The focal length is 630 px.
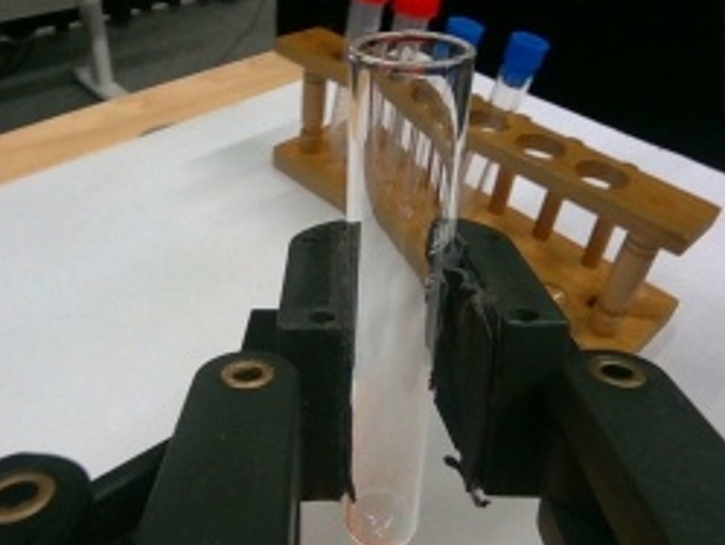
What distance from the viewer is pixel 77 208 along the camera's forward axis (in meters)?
0.359

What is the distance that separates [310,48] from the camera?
350 millimetres

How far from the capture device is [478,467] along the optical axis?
84 mm

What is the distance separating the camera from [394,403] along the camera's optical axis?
0.289 feet

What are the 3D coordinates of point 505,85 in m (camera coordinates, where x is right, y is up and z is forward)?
(0.064, 0.084, 0.285)

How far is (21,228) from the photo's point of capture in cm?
33.9

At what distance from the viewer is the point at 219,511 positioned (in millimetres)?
52

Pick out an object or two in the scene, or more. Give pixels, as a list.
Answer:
- clear round-bottomed glass tube (403, 266)

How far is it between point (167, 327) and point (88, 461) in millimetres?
74

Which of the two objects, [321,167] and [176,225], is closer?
[176,225]

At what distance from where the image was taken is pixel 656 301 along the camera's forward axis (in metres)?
0.320

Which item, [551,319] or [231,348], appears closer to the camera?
[551,319]

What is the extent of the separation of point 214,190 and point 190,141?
6.5cm

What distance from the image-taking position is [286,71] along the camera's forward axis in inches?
22.54

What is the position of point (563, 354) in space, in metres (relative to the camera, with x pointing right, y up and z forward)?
(0.024, -0.010, 0.077)

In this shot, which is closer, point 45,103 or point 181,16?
point 45,103

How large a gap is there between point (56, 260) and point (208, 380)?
291mm

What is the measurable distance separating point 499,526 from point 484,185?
0.755 feet
